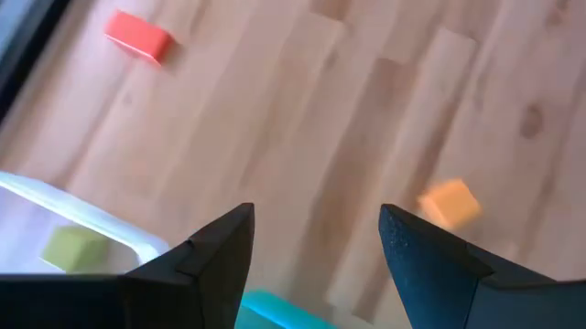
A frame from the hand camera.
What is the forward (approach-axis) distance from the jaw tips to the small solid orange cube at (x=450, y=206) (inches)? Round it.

Approximately 4 inches.

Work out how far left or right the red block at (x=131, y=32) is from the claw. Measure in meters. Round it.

Left: 0.17 meters.

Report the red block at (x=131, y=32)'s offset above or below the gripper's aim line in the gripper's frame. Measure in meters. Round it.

Up: 0.08 meters.

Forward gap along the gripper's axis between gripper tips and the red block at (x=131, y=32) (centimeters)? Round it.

Approximately 22 centimeters.

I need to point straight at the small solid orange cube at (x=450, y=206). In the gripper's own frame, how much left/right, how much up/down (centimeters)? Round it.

Right: 11 centimeters, down: 5 centimeters.

